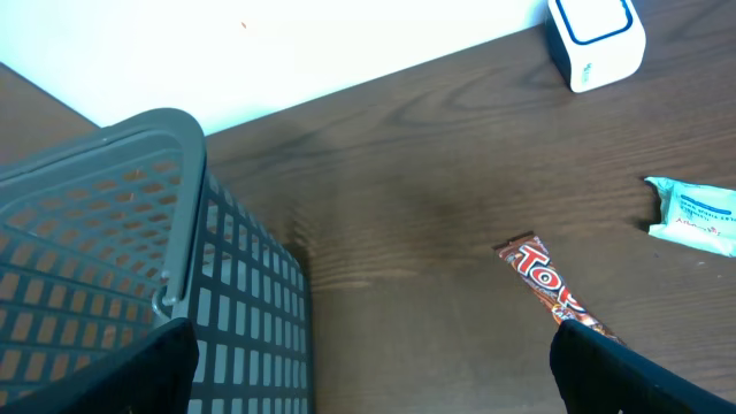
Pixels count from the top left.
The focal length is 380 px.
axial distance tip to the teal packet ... 27.3 centimeters
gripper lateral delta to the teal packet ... Right by 33.9 centimeters
